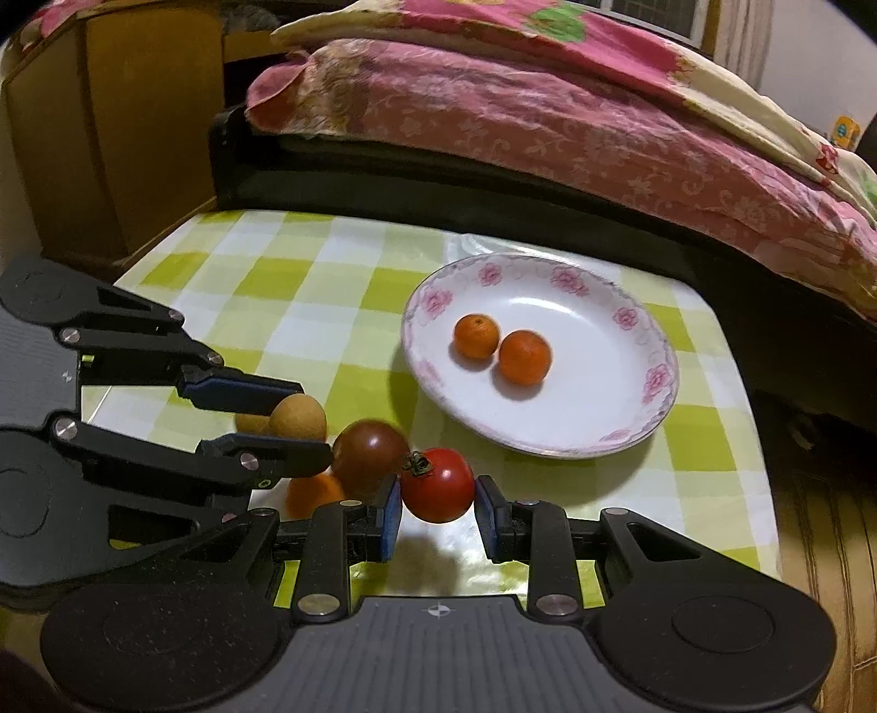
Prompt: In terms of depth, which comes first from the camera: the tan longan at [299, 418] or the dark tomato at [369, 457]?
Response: The tan longan

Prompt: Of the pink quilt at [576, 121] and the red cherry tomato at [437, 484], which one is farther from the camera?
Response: The pink quilt

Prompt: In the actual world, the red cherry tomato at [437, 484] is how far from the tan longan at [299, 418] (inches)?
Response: About 2.5 in

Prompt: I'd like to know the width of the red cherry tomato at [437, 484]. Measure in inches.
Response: About 1.0 in

